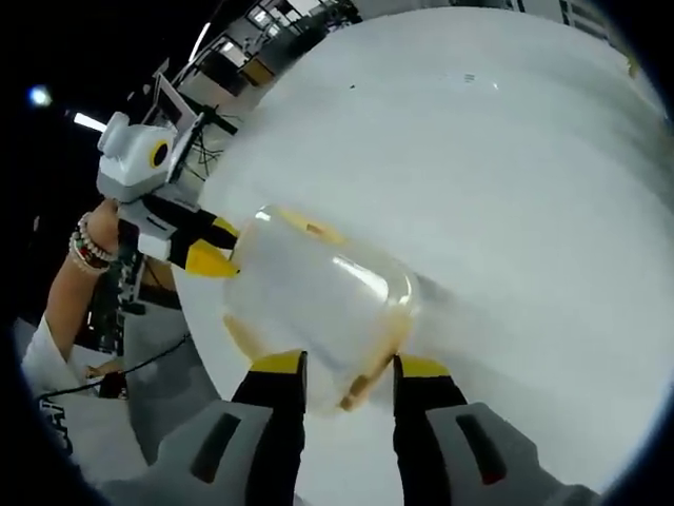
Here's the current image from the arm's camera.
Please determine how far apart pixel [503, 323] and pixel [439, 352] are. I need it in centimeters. 5.6 cm.
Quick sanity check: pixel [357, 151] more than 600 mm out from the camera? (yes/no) No.
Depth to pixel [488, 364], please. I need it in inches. 5.1 in.
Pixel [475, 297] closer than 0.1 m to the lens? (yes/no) No.
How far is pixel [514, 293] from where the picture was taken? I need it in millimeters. 134 mm.
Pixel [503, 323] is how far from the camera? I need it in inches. 5.2 in.
